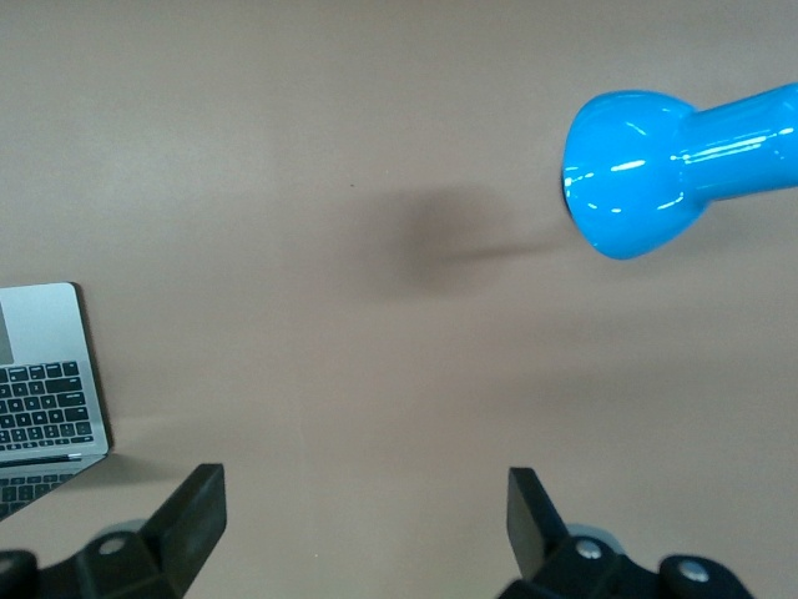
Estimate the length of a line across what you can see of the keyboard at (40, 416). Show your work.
Physical size: about 10.0 cm
Opposite edges: (30, 366), (46, 447)
Size in the image = sqrt((46 - 30)^2 + (447 - 366)^2) = 83 px
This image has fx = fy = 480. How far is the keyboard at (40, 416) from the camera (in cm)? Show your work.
Distance = focal length * physical size / size in the image = 480 * 10.0 / 83 = 57.8 cm
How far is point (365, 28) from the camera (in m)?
0.523
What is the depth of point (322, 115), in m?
0.535
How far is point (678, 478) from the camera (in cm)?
62.1
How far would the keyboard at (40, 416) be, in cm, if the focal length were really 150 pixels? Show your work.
Distance = focal length * physical size / size in the image = 150 * 10.0 / 83 = 18.1 cm
